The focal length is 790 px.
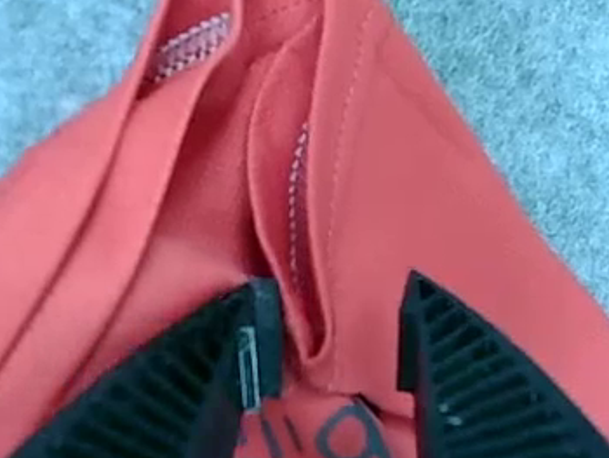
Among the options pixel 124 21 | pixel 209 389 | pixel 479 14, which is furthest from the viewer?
pixel 479 14

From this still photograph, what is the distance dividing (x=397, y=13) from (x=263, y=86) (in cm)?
3.6

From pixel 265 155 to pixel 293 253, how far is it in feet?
0.059

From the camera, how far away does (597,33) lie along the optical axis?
0.172 m

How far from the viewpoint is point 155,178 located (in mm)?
123

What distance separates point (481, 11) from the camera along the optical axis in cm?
16.0

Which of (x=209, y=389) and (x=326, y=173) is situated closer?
(x=209, y=389)

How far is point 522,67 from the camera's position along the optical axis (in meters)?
0.166

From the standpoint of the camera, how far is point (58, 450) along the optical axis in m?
0.093

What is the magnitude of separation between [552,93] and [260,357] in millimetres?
91

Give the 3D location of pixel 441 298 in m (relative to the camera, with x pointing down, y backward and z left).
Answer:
(0.011, -0.124, -0.021)

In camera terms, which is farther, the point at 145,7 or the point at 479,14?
the point at 479,14

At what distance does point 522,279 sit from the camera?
15.4 centimetres

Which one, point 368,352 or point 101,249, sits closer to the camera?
point 101,249

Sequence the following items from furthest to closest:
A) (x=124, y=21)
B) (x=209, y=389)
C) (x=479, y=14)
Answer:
(x=479, y=14)
(x=124, y=21)
(x=209, y=389)

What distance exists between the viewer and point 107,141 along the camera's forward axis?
12.0 centimetres

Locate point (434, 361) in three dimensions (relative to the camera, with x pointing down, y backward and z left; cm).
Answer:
(1.8, -11.0, -1.8)

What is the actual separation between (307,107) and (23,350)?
0.060 m

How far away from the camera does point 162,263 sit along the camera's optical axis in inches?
5.06

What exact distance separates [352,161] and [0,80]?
60mm

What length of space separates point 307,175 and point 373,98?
0.020 m

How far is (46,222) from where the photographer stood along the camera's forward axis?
11.7cm

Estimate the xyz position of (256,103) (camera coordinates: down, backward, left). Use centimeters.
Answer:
(-2.1, -13.4, 0.8)
